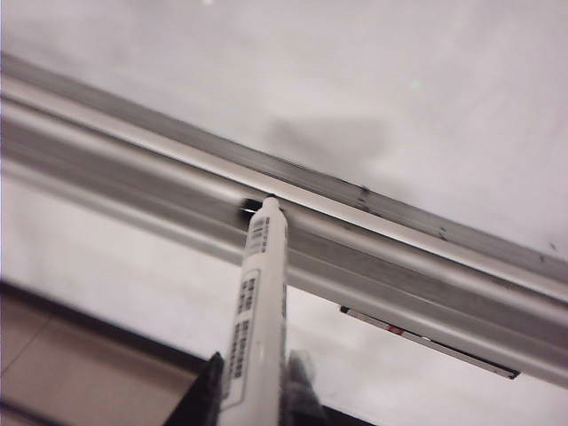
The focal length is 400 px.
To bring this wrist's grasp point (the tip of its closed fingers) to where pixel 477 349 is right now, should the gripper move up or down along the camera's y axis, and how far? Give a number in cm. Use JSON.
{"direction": "down", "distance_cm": 5.0}

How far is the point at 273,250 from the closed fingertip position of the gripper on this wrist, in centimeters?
4.1

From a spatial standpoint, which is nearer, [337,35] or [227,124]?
[337,35]

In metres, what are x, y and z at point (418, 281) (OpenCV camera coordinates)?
(0.093, 0.050, 0.290)

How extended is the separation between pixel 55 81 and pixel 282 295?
0.955 ft

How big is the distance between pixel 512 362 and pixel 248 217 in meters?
0.197

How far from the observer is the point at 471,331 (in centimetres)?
26.4

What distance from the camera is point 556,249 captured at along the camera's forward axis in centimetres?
28.2

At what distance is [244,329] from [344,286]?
0.586 feet

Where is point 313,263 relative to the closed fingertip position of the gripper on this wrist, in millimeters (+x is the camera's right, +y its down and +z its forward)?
(26, -2, 182)

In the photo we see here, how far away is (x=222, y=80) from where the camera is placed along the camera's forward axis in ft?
0.887

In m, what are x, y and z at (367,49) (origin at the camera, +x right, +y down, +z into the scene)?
(0.045, -0.093, 0.232)

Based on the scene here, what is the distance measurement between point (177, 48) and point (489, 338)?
0.277m

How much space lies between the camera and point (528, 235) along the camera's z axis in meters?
0.281

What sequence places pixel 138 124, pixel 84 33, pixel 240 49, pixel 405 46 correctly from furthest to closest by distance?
pixel 138 124
pixel 84 33
pixel 240 49
pixel 405 46

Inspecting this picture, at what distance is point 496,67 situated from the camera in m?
0.219

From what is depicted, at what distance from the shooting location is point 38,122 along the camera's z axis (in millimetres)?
320

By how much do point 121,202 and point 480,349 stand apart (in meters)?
0.253

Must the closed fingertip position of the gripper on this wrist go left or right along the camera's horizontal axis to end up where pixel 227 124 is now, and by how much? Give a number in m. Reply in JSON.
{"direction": "left", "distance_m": 0.035}

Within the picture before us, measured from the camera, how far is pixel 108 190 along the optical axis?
280mm

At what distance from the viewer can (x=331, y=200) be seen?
30.1 cm

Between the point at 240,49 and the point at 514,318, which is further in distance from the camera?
the point at 514,318

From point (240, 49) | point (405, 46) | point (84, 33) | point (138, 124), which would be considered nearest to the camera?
point (405, 46)

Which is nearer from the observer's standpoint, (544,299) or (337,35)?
(337,35)

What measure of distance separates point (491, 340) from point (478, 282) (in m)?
0.050

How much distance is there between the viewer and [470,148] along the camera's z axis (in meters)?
0.253

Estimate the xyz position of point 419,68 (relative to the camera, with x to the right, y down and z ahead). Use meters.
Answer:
(0.074, -0.081, 0.231)
